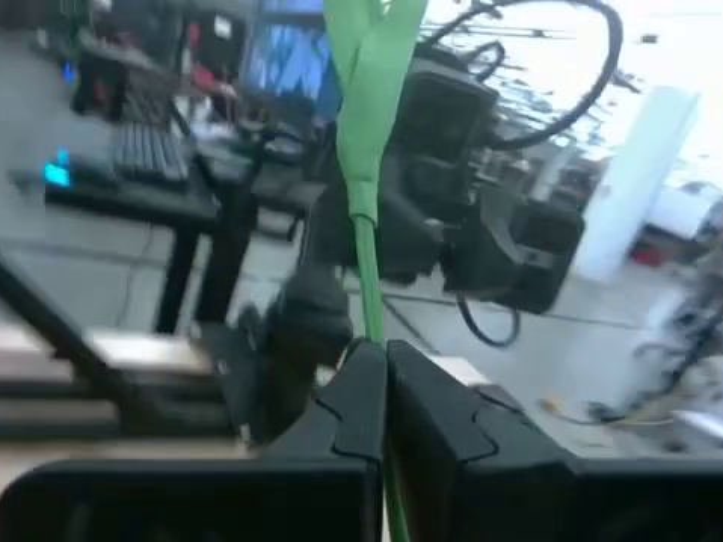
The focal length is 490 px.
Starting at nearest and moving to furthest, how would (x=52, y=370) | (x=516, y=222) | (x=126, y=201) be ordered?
(x=516, y=222)
(x=52, y=370)
(x=126, y=201)

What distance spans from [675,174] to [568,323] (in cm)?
186.9

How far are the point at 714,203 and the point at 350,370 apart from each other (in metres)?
5.626

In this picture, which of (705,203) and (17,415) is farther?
(705,203)

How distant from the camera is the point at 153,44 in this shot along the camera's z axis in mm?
3077

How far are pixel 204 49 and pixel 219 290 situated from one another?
2776 millimetres

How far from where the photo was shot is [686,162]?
4.752 m

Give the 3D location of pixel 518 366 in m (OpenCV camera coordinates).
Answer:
(1.002, 0.611, 3.187)

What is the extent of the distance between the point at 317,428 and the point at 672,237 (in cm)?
579.0

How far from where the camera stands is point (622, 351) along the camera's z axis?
4.190 metres

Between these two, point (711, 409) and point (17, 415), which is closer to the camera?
point (17, 415)

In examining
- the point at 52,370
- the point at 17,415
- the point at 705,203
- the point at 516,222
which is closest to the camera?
the point at 516,222

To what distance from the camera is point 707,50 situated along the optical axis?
4535 millimetres

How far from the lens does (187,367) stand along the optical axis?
1.814ft

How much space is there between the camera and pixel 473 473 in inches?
2.23

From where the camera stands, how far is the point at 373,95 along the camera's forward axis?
5.05 inches

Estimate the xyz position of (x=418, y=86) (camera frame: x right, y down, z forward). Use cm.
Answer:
(3.0, -9.7, 25.9)

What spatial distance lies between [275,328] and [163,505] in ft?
1.451

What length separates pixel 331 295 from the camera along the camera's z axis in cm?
47.6

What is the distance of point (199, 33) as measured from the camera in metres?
3.048

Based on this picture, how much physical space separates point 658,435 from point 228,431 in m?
3.197

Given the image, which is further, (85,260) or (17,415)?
(85,260)

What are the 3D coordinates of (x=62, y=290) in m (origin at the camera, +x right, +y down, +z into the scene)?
(-1.343, 0.088, 2.116)
